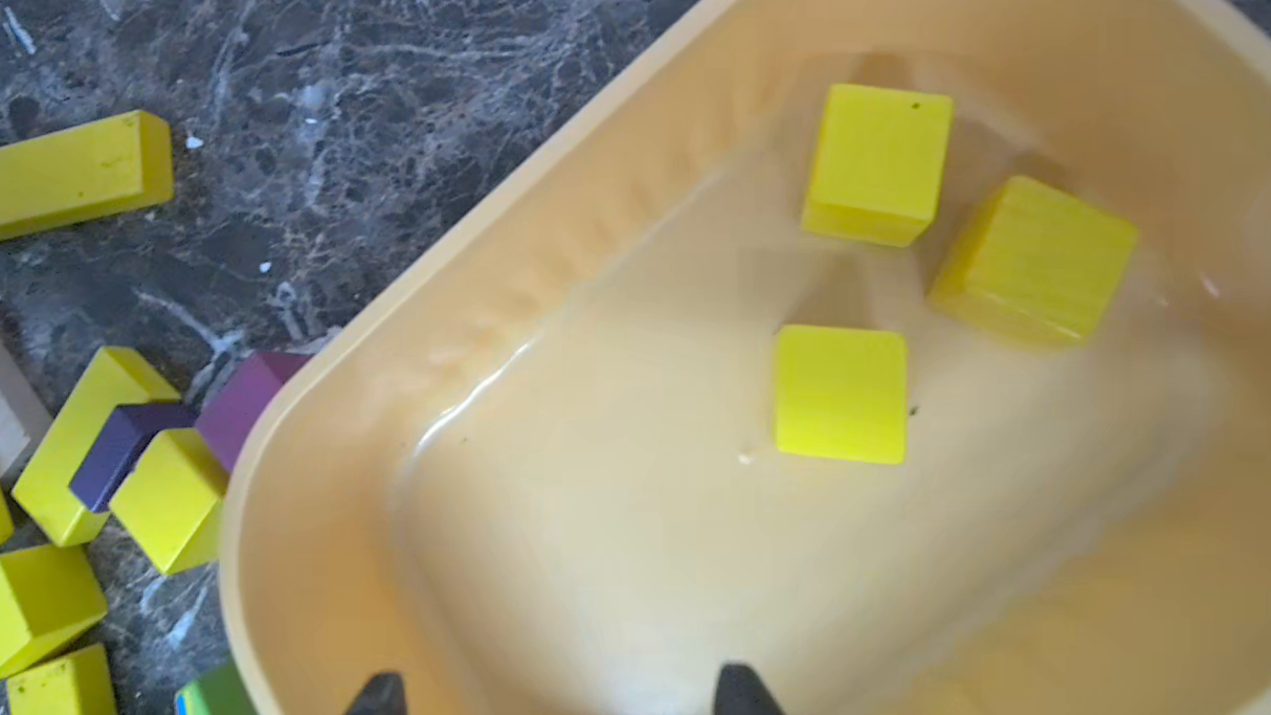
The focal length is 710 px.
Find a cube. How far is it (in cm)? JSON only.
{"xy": [879, 156], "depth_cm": 17.7}
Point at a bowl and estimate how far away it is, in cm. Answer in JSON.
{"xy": [1180, 513], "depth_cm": 16.8}
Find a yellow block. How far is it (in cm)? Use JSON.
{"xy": [1033, 269], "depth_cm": 16.5}
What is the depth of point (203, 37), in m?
0.272
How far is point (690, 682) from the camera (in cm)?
20.2
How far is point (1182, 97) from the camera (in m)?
0.146
